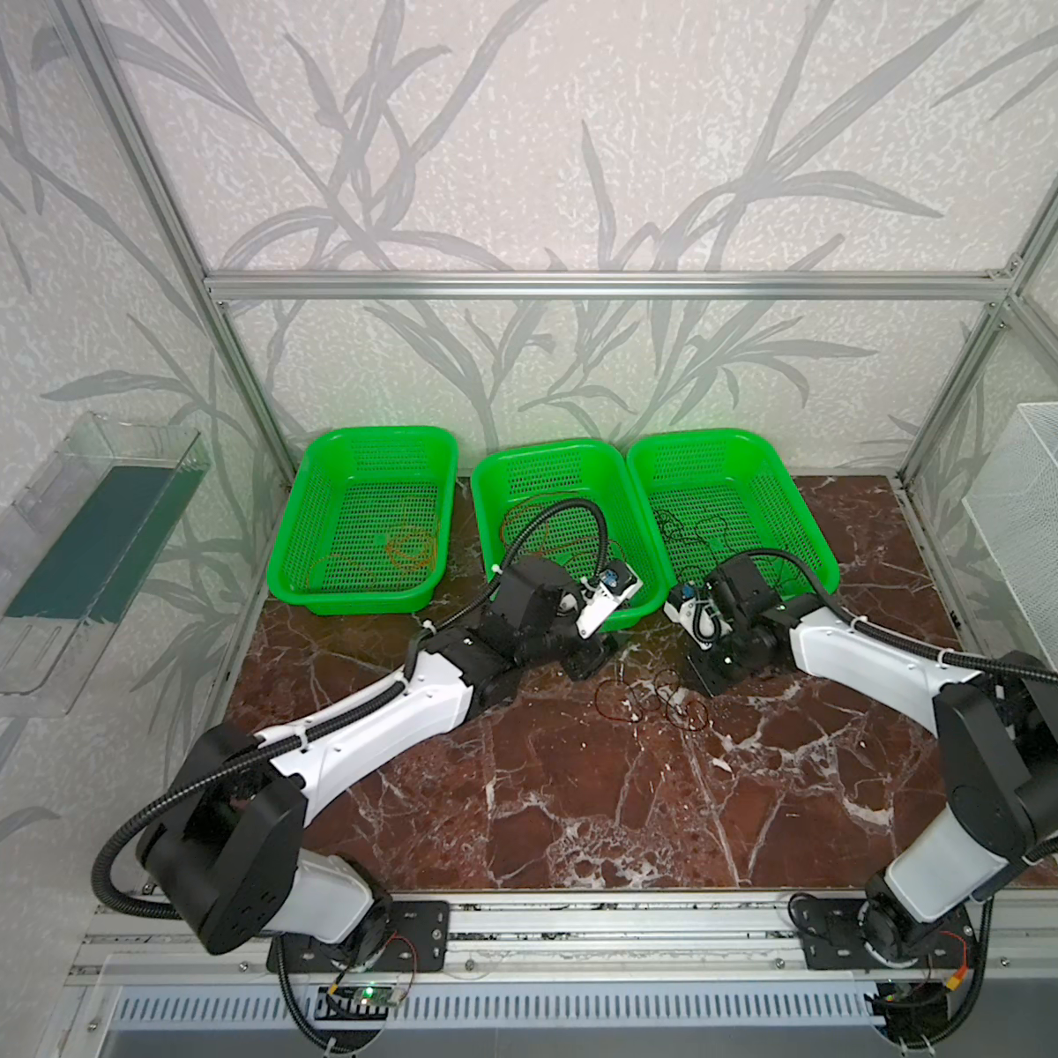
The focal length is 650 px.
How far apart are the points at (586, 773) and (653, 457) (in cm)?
56.5
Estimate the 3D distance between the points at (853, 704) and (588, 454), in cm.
58.6
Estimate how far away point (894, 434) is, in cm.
122.0
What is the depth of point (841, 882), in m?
0.797
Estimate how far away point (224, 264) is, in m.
0.954
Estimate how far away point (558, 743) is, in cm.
90.7
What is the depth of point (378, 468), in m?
1.227
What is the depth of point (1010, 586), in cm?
83.7
